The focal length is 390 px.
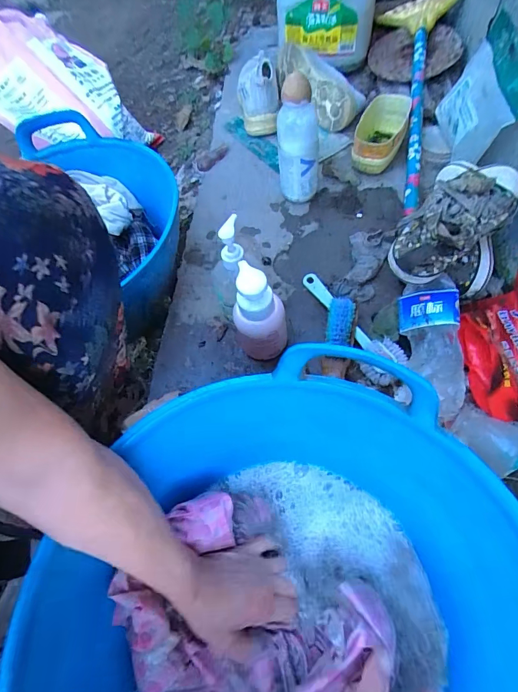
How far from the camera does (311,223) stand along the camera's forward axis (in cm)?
68.9

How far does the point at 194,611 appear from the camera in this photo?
0.350m

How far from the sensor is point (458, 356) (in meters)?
0.482

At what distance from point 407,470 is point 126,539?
262 millimetres

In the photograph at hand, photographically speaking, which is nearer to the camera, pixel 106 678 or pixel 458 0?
pixel 106 678

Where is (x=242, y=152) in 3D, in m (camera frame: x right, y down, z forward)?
(-0.034, -0.397, 0.795)

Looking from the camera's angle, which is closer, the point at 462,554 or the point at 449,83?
the point at 462,554

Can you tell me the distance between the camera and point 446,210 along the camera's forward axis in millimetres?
507

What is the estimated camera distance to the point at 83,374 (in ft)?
1.023

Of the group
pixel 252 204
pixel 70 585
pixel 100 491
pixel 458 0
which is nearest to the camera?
pixel 100 491

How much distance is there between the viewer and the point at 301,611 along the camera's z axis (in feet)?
1.227

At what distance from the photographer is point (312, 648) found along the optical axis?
0.369m

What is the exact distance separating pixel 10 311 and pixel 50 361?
0.154 ft

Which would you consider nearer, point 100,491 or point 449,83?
point 100,491

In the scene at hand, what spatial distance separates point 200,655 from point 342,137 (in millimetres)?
853

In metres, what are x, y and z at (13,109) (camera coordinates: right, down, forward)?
(-0.500, -0.481, 0.788)

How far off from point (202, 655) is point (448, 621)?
0.767ft

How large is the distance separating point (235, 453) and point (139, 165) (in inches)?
21.20

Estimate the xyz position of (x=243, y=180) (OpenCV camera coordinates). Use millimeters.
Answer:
(-29, -325, 759)

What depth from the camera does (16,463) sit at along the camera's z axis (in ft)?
0.741

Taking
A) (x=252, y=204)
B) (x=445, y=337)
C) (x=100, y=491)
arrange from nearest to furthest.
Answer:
(x=100, y=491)
(x=445, y=337)
(x=252, y=204)

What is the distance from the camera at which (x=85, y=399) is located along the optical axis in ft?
1.098

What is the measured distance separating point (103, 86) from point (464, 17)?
76.0 centimetres
